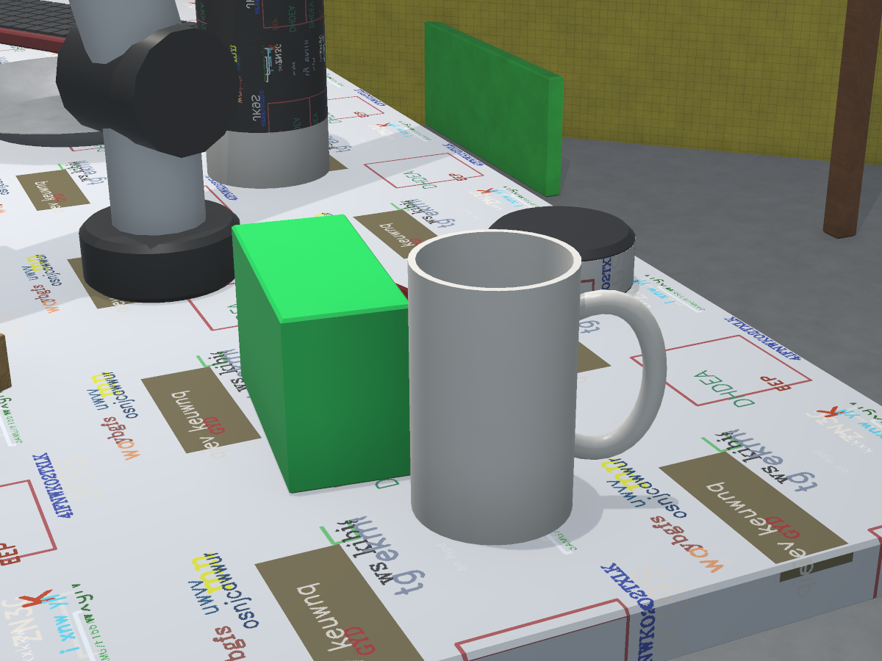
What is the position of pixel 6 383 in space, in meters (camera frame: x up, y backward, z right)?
(-0.026, -0.716, -0.214)

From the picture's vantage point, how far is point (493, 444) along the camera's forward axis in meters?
0.56

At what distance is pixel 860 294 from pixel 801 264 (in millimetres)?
173

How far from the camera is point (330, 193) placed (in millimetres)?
998

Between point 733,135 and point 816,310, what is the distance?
97.9 centimetres

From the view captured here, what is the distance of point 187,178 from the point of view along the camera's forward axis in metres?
0.82

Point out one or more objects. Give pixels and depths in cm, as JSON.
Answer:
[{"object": "block", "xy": [323, 351], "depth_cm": 59.9}]

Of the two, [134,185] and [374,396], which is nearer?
[374,396]

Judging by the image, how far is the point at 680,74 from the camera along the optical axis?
3.44m

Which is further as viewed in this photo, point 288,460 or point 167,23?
point 167,23

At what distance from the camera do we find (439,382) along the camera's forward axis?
563 mm

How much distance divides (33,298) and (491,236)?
1.114 feet

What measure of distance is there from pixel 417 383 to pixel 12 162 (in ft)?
1.96

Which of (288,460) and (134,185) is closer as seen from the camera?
(288,460)

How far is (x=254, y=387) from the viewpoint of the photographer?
685 millimetres

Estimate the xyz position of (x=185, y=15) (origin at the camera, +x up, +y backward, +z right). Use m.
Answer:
(0.339, -1.559, -0.275)

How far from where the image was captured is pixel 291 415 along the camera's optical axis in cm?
60.6

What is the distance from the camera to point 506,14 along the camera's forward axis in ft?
11.57
